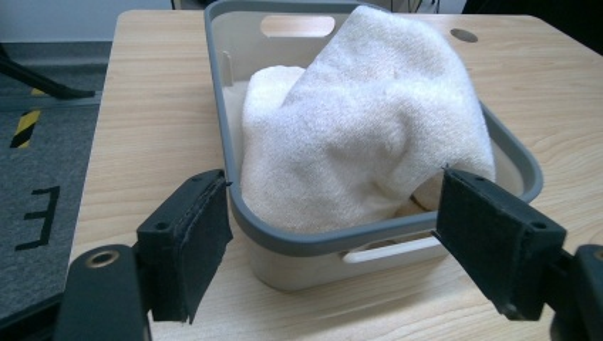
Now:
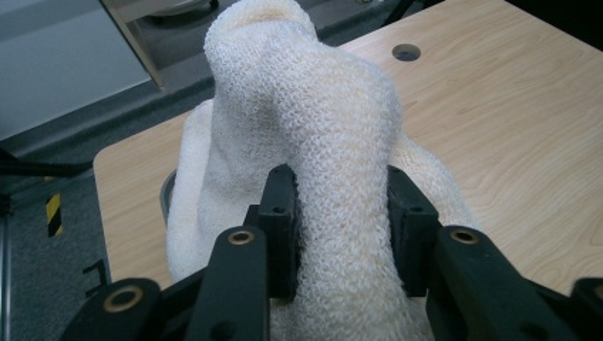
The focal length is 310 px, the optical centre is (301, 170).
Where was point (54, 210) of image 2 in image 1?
[28, 125]
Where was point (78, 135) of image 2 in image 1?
[85, 67]
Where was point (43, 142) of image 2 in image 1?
[45, 61]
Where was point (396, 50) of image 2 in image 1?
[454, 31]
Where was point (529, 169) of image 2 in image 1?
[587, 148]
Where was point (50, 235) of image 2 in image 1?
[12, 146]
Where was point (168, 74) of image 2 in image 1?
hidden
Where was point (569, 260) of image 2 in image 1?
out of view
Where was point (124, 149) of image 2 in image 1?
[157, 16]
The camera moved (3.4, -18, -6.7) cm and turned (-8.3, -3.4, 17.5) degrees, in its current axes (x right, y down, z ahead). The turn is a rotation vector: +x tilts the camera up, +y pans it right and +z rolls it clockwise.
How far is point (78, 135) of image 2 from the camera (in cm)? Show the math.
Match in image 1: (85, 67)
Lens distortion: small
With the camera's turn undone = (85, 67) rotated by (8.3, 3.4, -17.5) degrees = (75, 90)
Parallax in y = 90 - 135 = -45 px
Pixels from centre = 90 - 170 = -80 px
Depth = (focal length · move down - pixels from centre · move ahead) / parallax = (310 · (-18) - (-80) · (-6.7)) / (-45) = (-5580 - 536) / (-45) = -6116 / (-45) = 135.9 cm
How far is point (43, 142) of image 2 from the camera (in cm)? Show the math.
Match in image 1: (45, 61)
Lens distortion: small
With the camera's turn undone = (45, 61) rotated by (8.3, 3.4, -17.5) degrees = (37, 96)
Parallax in y = 96 - 142 = -46 px
Pixels from centre = 96 - 170 = -74 px
Depth = (focal length · move down - pixels from centre · move ahead) / parallax = (310 · (-18) - (-74) · (-6.7)) / (-46) = (-5580 - 495.8) / (-46) = -6075.8 / (-46) = 132.1 cm
